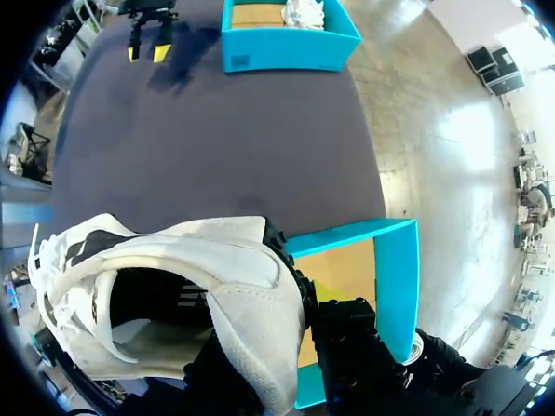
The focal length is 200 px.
Q1. What depth would a depth sensor at the camera report for the point at (380, 72) in metres? Return JSON.
A1. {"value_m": 1.35}

Q2. What's the distance from my viewpoint to the point at (216, 73) in metres? Return JSON.
A2. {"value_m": 0.38}

Q3. Find the distance between the point at (380, 72) and the point at (451, 303). Give it in metres. Return JSON.
A3. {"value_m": 2.86}

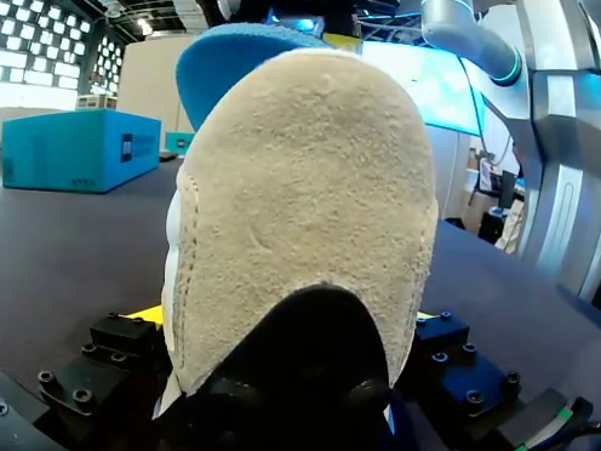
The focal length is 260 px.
Q4. What depth would a depth sensor at the camera report for the point at (125, 97) in metres? Return JSON.
A4. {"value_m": 1.95}

Q5. What's the distance from my viewpoint to the point at (67, 232) in metres? Return JSON.
A5. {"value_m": 0.19}

Q6. Find the distance between the point at (451, 295) and the point at (125, 97). Give it in metres. Return JSON.
A6. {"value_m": 2.96}

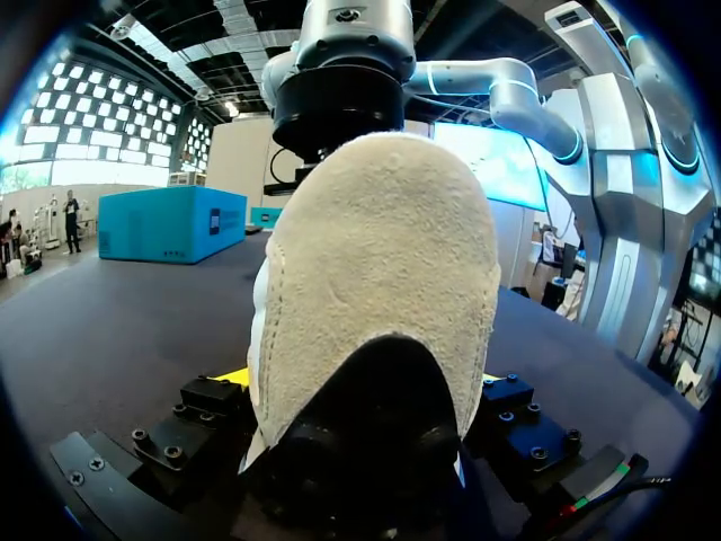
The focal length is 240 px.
Q7. What depth would a depth sensor at the camera report for the point at (499, 123) in metres? Return JSON.
A7. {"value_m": 0.38}

Q8. What's the distance from my viewpoint to the point at (510, 295) in metres? Return JSON.
A8. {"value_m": 0.40}

Q9. Find the distance between the point at (204, 126) and the point at (275, 211). Give it in metres. Return JSON.
A9. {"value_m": 5.18}

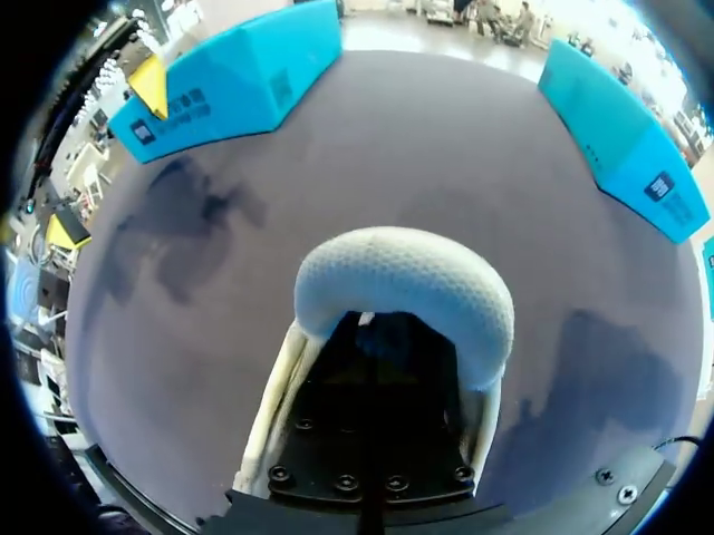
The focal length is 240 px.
Q10. What depth would a depth sensor at the camera report for the point at (453, 204) in metres? Return JSON.
A10. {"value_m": 0.17}

Q11. What's the distance from my viewpoint to the point at (254, 230) in metres? Return JSON.
A11. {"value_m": 0.17}

Q12. Find the distance between the point at (254, 230) and the point at (511, 418). Give it in metres. Return JSON.
A12. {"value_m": 0.24}

